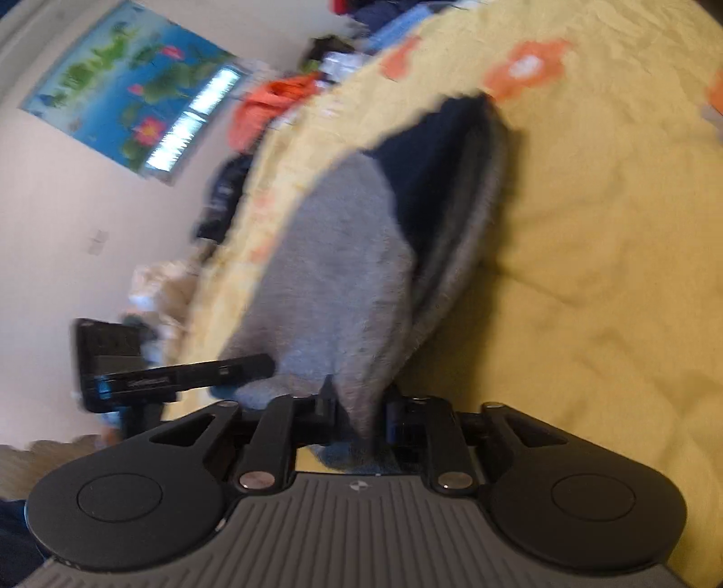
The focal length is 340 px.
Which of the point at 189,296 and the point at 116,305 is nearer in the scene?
the point at 189,296

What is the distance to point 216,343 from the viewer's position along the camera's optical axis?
1.743ft

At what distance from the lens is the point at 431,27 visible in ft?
1.39

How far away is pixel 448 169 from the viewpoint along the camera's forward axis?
0.16m

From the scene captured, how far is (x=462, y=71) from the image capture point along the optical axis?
0.30m

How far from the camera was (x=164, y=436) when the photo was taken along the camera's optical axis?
0.218 ft

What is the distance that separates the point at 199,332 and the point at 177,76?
230.1cm

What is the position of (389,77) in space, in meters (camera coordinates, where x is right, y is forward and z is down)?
(0.052, 0.448, -0.360)

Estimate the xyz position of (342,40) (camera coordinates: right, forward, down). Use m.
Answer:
(-0.115, 2.108, -2.114)

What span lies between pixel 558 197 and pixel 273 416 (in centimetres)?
17.1

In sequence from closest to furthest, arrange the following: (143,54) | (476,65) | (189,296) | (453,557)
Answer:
(453,557) → (476,65) → (189,296) → (143,54)

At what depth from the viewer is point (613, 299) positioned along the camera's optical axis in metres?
0.11

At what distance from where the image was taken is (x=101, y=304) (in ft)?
5.80

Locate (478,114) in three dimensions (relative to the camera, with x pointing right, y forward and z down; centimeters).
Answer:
(6.8, 15.8, -10.6)

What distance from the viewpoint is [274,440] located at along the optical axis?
6.8 centimetres

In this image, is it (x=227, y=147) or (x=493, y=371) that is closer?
(x=493, y=371)

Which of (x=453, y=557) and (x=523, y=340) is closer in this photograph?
(x=453, y=557)

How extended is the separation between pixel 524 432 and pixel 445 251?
0.10 m

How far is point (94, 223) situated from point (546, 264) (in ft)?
8.01

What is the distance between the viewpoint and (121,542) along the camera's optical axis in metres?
0.03

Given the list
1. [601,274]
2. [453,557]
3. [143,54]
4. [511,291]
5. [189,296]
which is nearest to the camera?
[453,557]

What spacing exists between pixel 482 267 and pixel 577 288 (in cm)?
5.0

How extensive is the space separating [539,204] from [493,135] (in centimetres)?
4.6
